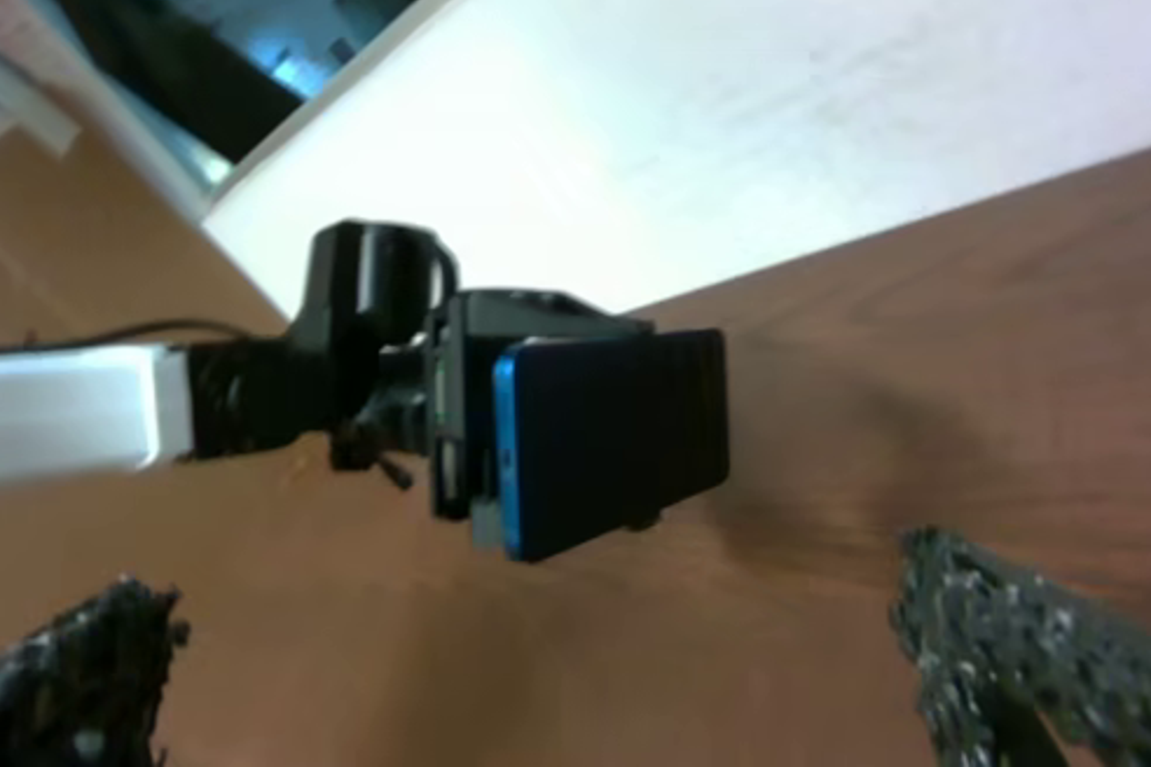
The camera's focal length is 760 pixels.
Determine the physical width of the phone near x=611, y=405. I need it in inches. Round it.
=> 3in
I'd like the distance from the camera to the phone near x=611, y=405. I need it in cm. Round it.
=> 28cm
